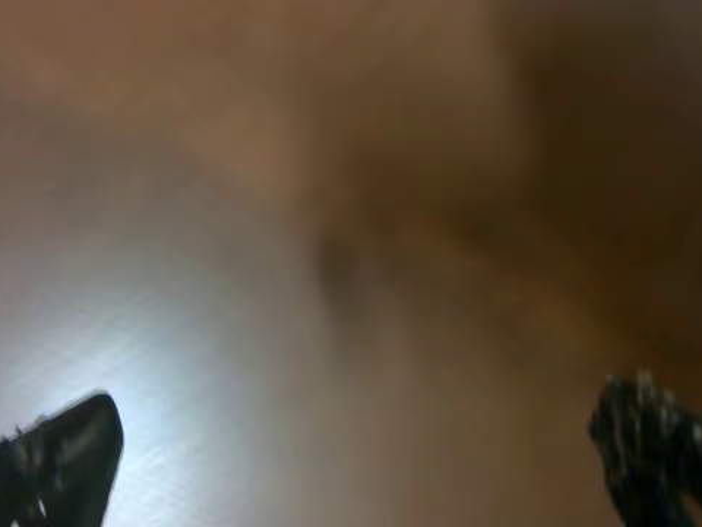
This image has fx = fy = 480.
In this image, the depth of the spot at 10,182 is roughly 188 millimetres.
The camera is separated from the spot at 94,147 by 192 millimetres.
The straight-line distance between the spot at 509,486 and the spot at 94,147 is 229 millimetres.
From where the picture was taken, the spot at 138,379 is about 193 millimetres away.
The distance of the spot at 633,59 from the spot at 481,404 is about 173 millimetres.
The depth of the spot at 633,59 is 219 millimetres.
